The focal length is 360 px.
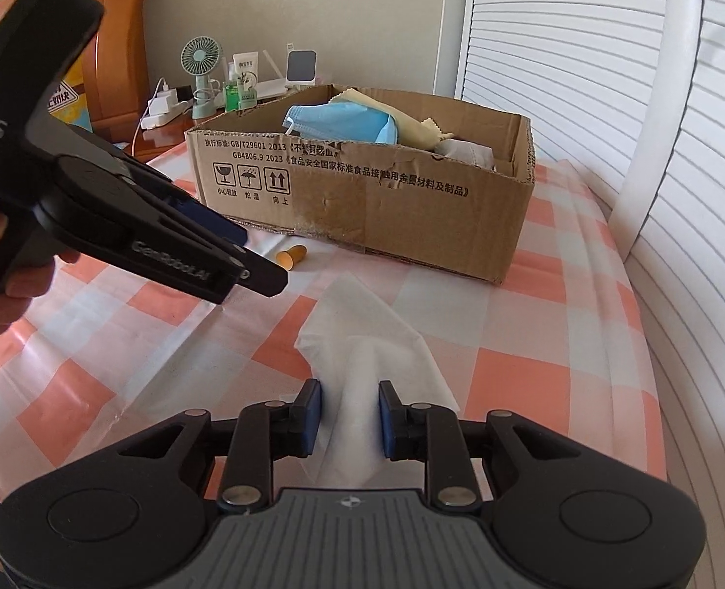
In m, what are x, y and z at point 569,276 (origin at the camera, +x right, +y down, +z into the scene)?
(0.157, -0.014, 0.246)

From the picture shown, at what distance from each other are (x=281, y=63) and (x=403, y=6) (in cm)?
38.5

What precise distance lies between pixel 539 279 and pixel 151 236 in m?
0.240

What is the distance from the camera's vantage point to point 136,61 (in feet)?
2.119

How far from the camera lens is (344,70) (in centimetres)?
90.4

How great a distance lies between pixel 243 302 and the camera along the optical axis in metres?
0.217

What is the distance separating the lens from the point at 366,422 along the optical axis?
0.119m

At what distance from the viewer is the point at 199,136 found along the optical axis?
239 millimetres

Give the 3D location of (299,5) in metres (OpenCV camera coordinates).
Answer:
(-0.161, -0.795, 0.755)

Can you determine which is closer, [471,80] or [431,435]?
[431,435]

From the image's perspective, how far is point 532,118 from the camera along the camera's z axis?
0.560m

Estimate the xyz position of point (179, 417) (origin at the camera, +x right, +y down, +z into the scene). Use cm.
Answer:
(-4.6, 3.1, 8.0)

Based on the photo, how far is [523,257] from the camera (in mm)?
261

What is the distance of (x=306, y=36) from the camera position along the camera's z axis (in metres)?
0.823

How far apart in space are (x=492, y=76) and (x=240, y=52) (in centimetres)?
67.9

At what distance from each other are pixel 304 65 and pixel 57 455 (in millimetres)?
821

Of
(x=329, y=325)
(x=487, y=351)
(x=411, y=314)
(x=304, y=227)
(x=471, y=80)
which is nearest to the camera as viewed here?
(x=329, y=325)

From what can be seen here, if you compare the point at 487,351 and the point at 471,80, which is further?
the point at 471,80

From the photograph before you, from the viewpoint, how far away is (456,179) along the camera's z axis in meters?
0.196

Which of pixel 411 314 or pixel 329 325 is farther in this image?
pixel 411 314

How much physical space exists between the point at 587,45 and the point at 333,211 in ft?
1.561

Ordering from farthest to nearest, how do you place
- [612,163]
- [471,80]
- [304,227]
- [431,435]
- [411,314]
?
[471,80], [612,163], [304,227], [411,314], [431,435]

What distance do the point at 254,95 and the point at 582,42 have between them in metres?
0.648
